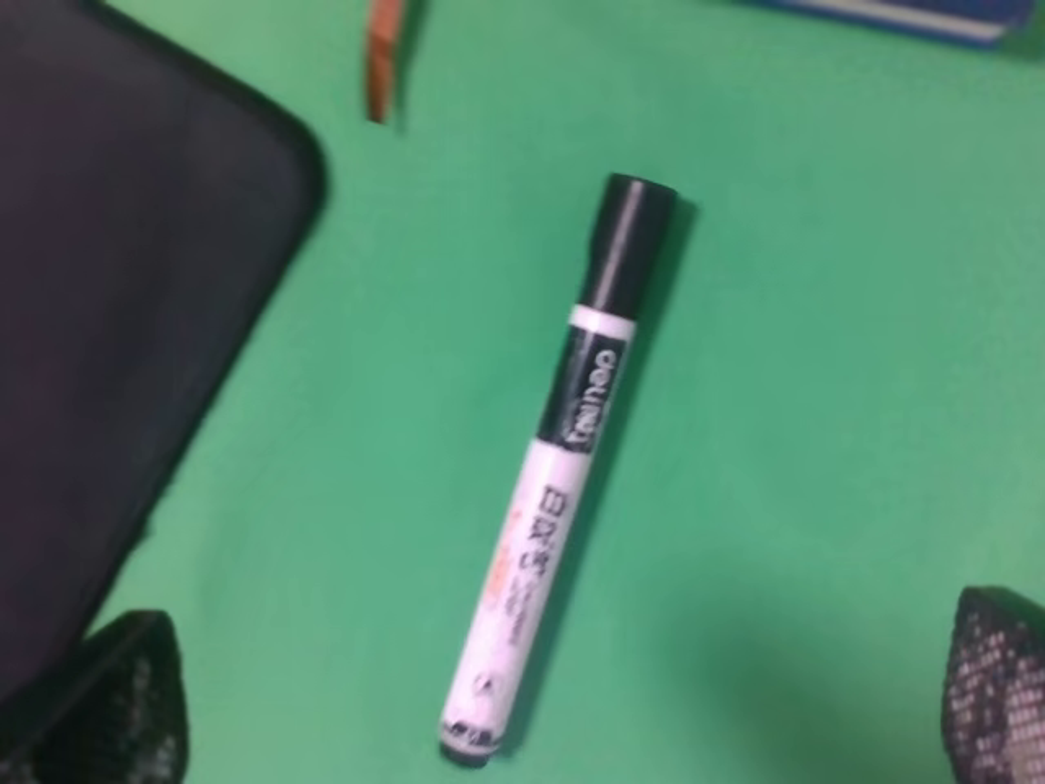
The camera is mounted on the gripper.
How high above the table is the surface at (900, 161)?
Its height is 0 mm.

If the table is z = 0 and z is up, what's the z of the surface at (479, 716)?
It's 18 mm up.

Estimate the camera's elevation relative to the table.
The camera is at 250 mm.

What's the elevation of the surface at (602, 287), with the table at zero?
Its height is 16 mm.

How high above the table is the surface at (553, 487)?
Its height is 17 mm.

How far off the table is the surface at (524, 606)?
It's 16 mm up.

